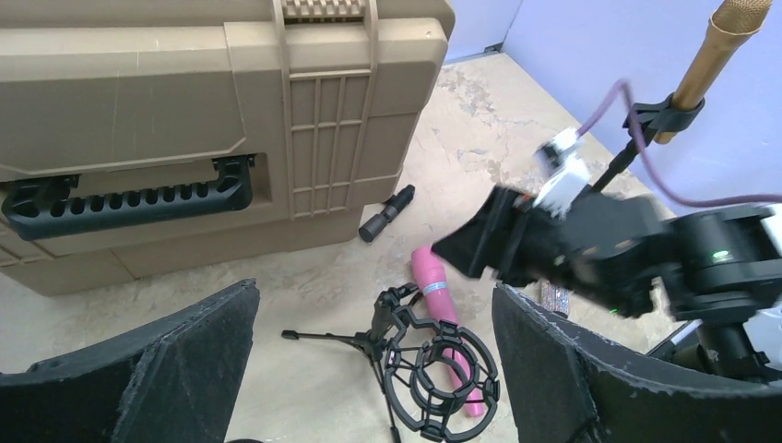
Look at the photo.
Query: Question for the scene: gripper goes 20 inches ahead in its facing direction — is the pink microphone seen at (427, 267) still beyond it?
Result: No
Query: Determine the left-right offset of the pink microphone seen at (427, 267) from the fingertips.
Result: Right by 0.052 meters
